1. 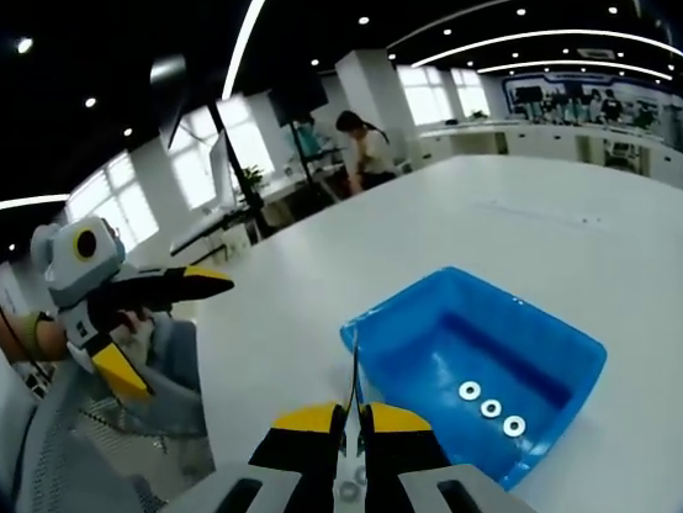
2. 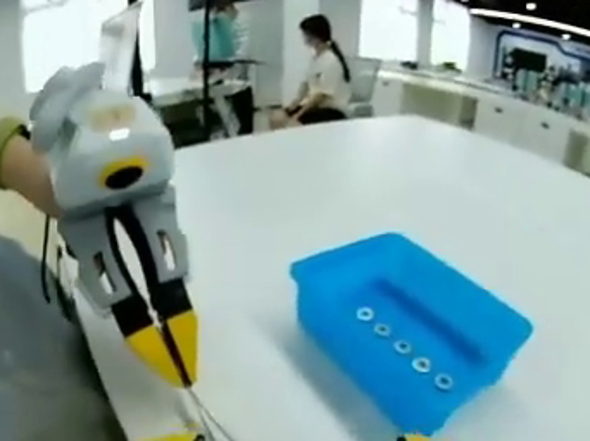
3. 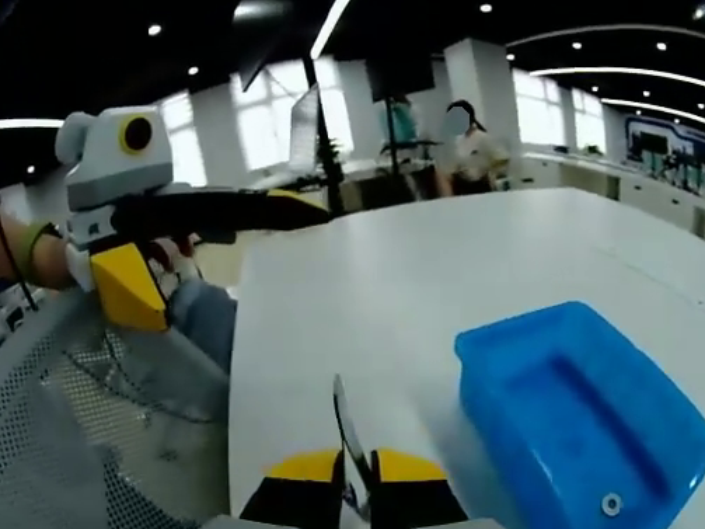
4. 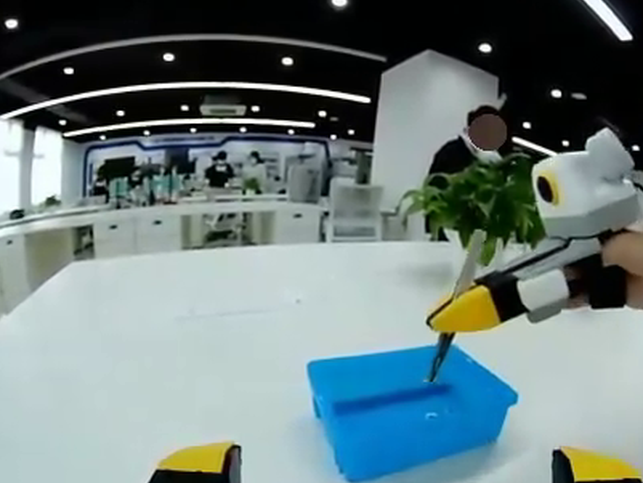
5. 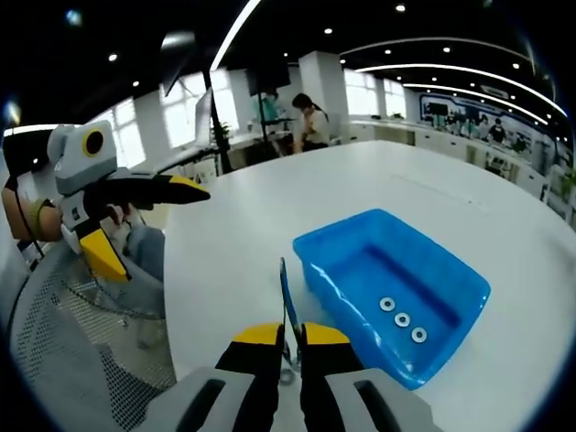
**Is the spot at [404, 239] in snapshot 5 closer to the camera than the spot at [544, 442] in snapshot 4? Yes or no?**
yes

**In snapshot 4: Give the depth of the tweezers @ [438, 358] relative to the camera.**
0.23 m

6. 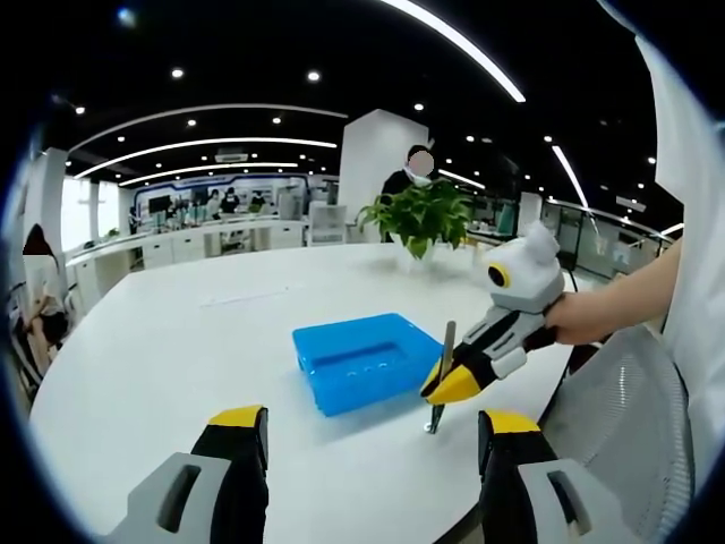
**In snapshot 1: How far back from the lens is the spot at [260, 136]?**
3.78 m

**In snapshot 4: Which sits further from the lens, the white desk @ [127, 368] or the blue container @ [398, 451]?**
the white desk

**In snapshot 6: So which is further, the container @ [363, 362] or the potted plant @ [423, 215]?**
the potted plant

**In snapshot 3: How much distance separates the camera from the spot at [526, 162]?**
2.83 m

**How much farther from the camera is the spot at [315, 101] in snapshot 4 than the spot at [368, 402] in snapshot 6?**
4.59 m

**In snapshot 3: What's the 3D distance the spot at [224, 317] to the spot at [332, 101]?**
3.86 m

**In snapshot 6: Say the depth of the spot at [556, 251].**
0.17 m

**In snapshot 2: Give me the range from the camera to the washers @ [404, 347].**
0.27 m

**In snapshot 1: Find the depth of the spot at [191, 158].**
3.36 m

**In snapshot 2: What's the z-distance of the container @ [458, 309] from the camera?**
0.28 m

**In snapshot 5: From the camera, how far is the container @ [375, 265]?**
0.20 m

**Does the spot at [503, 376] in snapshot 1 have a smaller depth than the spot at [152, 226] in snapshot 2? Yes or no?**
yes

